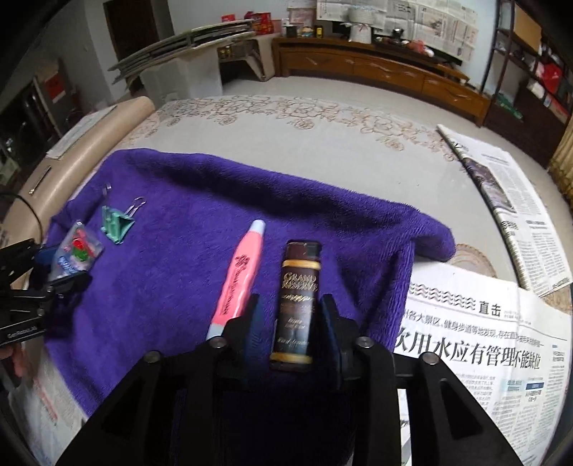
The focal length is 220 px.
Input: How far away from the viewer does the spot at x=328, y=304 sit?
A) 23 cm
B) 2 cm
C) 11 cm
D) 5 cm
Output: C)
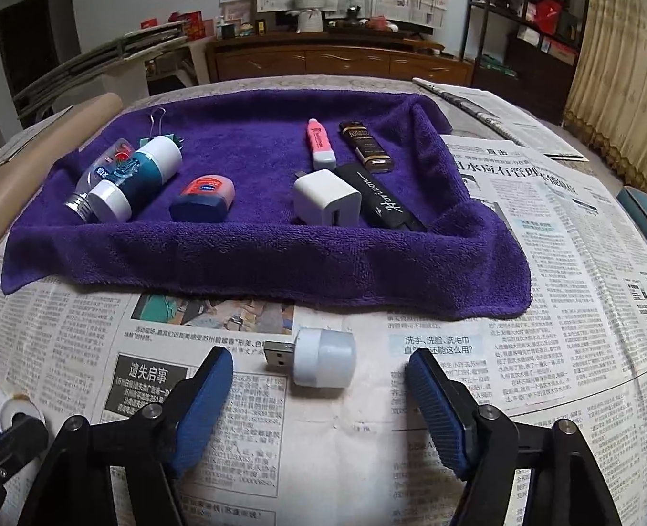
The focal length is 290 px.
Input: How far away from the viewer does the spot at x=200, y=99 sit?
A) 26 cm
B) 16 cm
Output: A)
